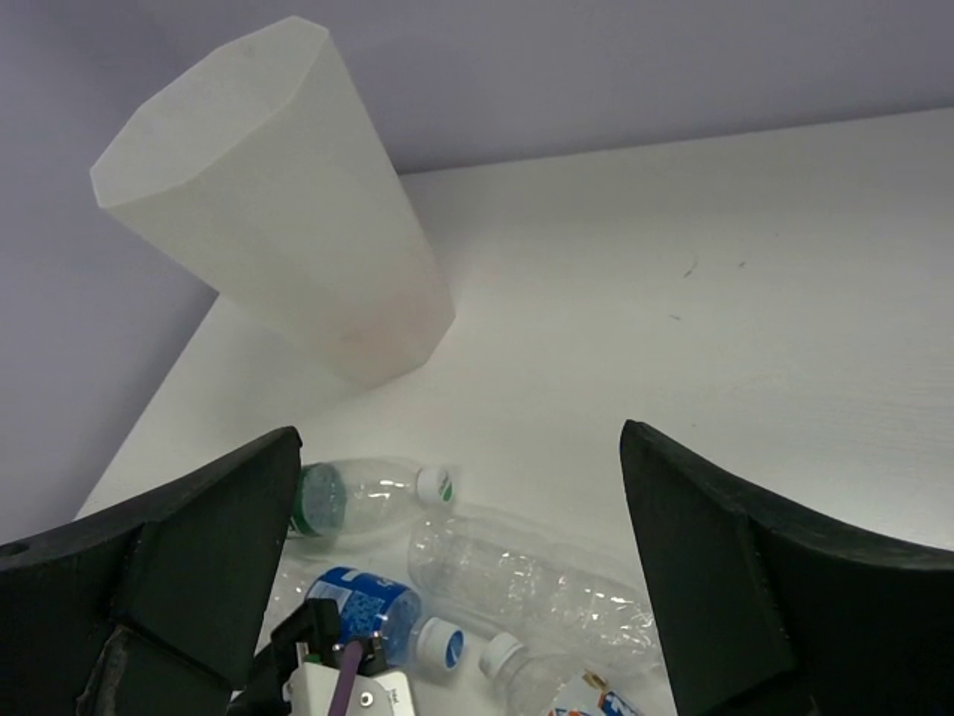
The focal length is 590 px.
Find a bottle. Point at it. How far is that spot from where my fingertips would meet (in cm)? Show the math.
Where the fingertips would meet: pixel (459, 438), depth ≈ 14.9 cm
Bottle: pixel (382, 604), depth ≈ 40.7 cm
Ahead = object depth - fingertip depth = 40.7 - 14.9 = 25.8 cm
Right of the fingertips ≈ -6.3 cm
Down from the fingertips ≈ 14.9 cm
Distance = √(ahead² + right² + down²) = √(25.8² + (-6.3)² + 14.9²) = 30.5 cm
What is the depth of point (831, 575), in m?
0.061
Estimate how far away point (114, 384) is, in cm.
75.5
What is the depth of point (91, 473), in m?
0.738
